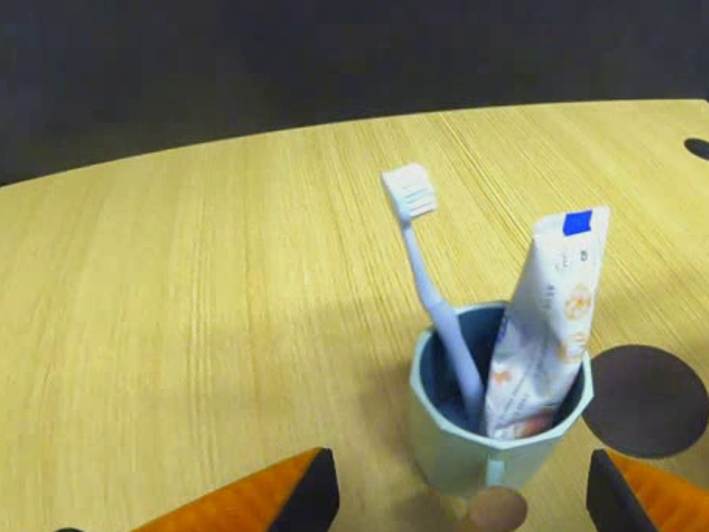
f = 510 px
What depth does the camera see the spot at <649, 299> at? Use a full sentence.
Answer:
From the look of it, the spot at <649, 299> is 33.9 centimetres from the camera.
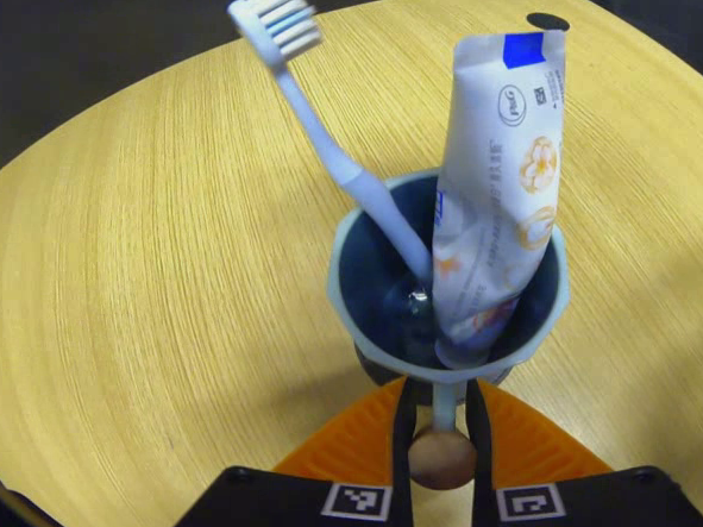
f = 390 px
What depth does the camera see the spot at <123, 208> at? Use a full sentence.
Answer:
From the look of it, the spot at <123, 208> is 27.9 centimetres from the camera.
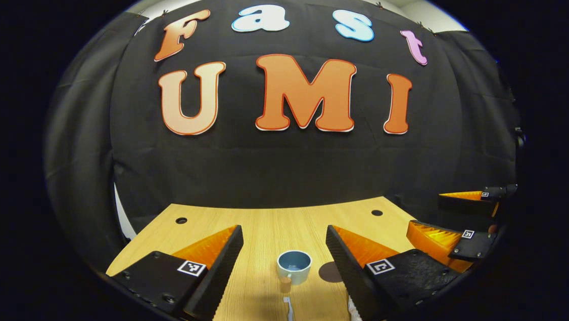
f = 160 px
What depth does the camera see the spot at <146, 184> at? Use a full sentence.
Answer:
From the look of it, the spot at <146, 184> is 56.0 centimetres from the camera.
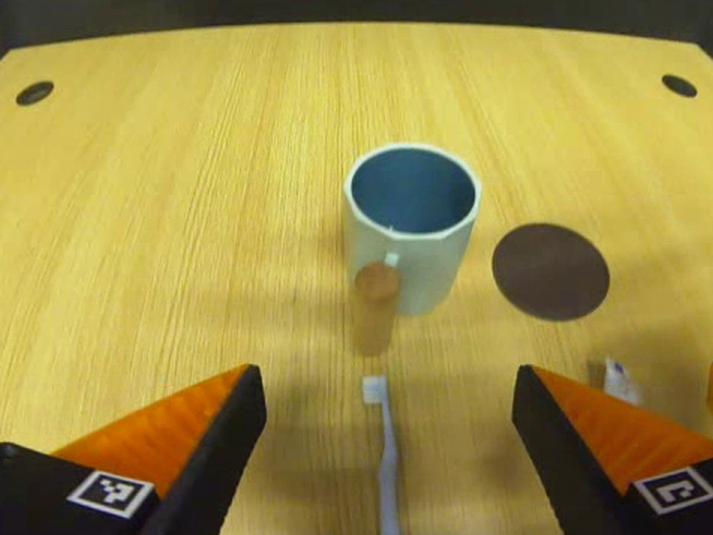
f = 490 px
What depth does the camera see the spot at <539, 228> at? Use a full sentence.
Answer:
From the look of it, the spot at <539, 228> is 30.6 centimetres from the camera.
